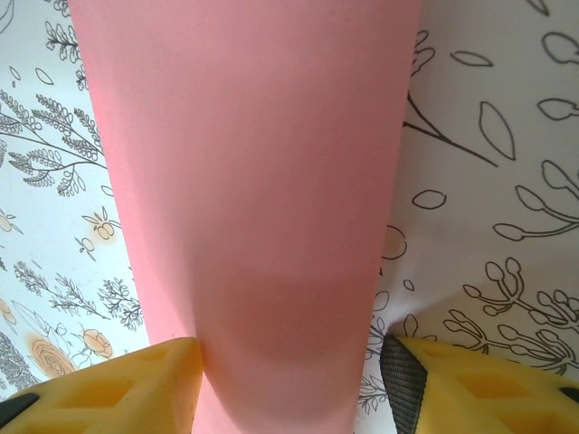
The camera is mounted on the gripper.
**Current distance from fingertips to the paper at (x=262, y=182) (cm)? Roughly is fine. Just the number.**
5

